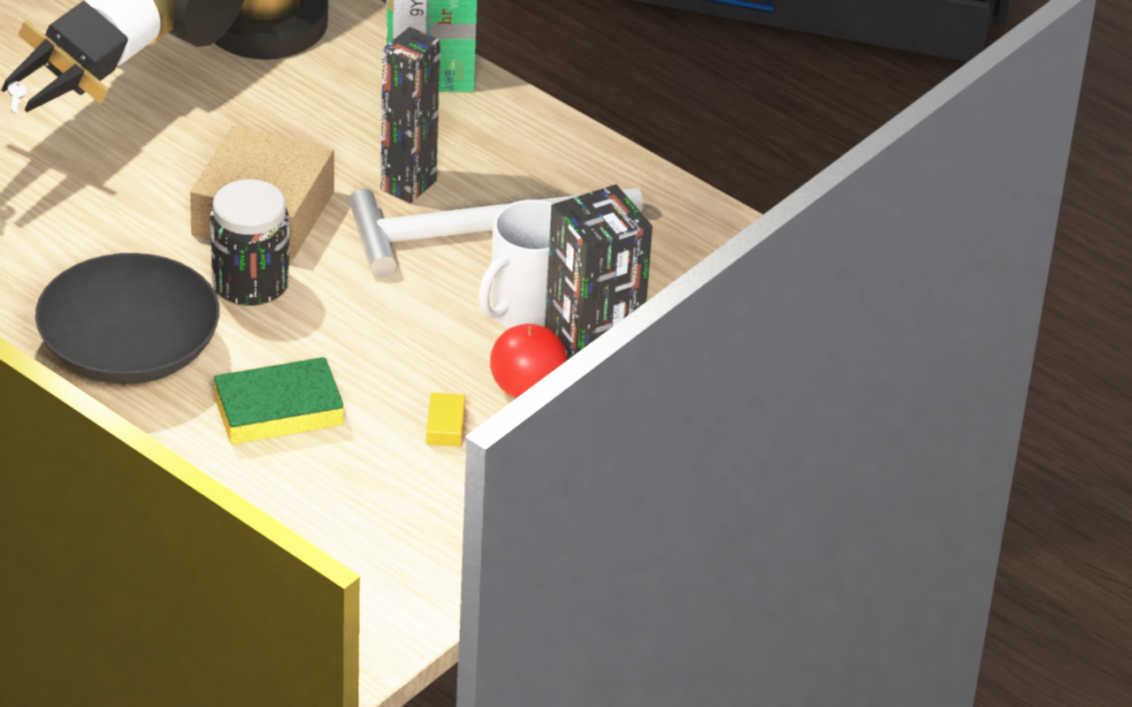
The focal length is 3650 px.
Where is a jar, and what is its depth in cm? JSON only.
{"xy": [249, 242], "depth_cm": 355.3}
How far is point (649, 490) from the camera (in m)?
3.079
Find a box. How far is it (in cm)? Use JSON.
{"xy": [595, 265], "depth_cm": 344.5}
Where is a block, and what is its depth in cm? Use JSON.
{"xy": [446, 419], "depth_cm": 347.8}
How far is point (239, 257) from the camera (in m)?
3.566
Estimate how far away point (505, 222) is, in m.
3.591
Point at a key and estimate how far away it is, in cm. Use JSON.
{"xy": [17, 94], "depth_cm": 362.7}
